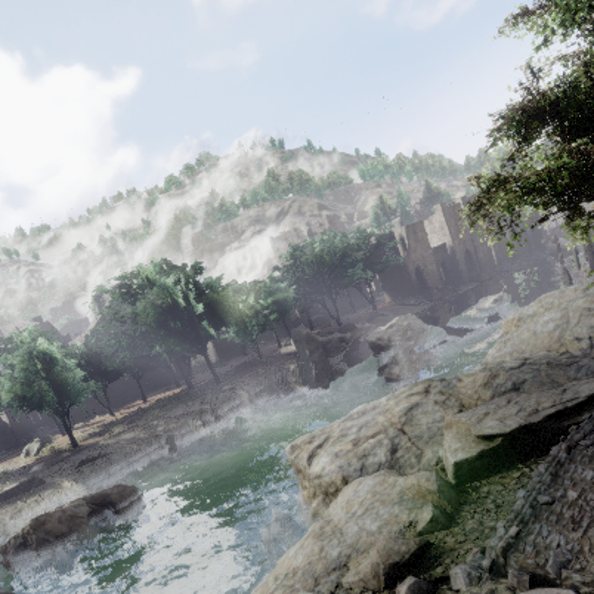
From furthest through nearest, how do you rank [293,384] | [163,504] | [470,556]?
[293,384] > [163,504] > [470,556]

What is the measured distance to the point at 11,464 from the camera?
107ft

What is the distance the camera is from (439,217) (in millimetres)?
74004

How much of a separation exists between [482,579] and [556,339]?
48.8ft

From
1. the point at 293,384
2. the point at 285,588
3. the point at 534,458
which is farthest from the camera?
the point at 293,384

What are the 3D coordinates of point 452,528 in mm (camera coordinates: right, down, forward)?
(3286, 4883, 9540)

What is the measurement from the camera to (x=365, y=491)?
12295mm

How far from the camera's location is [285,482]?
21649 mm

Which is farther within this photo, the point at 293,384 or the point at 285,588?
the point at 293,384

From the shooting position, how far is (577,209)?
36.9 feet

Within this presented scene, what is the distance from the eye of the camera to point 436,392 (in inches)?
652

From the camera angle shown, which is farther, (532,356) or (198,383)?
(198,383)

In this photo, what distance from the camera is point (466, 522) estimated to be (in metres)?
9.61

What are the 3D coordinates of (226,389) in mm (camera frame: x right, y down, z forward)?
(-6106, 8167, 40520)

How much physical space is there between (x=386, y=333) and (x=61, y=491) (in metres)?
28.1

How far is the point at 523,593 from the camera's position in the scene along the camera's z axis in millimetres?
6508

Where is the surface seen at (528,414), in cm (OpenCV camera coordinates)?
(617, 317, 1242)

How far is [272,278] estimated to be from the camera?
53.0 meters

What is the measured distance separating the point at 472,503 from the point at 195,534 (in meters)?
12.9

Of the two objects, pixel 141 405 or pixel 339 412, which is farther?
pixel 141 405

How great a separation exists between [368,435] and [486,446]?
4.71 meters

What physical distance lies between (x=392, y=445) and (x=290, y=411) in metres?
19.2

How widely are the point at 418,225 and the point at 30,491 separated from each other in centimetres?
5876
